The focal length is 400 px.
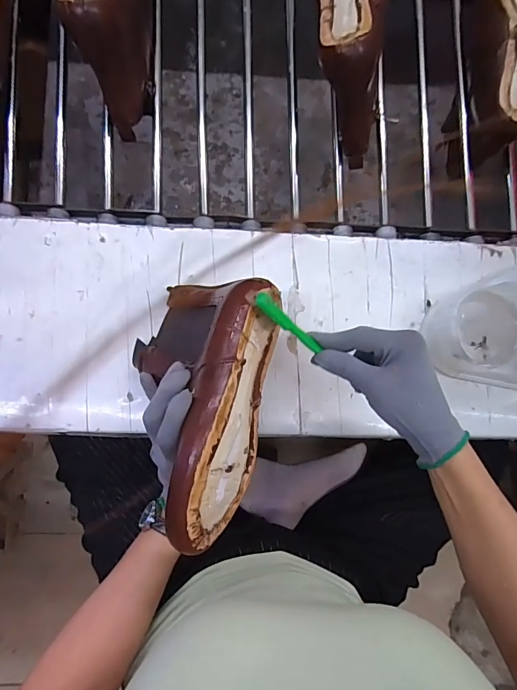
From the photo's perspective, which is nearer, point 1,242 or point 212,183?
point 1,242

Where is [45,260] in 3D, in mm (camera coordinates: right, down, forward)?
(-234, -90, 449)

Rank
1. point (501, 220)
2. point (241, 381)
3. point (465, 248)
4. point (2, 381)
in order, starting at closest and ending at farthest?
1. point (241, 381)
2. point (2, 381)
3. point (465, 248)
4. point (501, 220)

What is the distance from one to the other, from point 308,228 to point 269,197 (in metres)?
0.21

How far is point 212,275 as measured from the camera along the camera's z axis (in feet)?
1.54

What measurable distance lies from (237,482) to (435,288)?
335 mm

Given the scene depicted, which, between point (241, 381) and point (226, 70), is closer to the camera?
point (241, 381)

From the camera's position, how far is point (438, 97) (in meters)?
0.76

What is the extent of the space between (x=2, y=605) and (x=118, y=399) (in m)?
1.12

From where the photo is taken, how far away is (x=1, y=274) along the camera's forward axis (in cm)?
44.3

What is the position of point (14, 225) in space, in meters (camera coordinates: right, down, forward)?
(-0.267, -0.128, 0.451)

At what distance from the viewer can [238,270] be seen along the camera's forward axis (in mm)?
472

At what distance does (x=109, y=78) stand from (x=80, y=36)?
43 mm

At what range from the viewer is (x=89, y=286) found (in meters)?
0.45

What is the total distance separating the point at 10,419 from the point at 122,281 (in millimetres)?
189

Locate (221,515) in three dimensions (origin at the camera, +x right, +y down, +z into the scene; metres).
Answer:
(-0.030, 0.140, 0.317)

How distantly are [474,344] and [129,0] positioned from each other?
54.3cm

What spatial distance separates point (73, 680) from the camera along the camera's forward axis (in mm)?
284

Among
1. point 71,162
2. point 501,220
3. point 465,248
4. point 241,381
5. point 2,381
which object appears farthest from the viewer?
point 71,162

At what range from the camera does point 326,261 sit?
0.48 meters

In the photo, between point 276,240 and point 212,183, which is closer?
point 276,240

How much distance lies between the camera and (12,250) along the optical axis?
447 mm

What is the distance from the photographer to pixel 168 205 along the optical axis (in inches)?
26.80
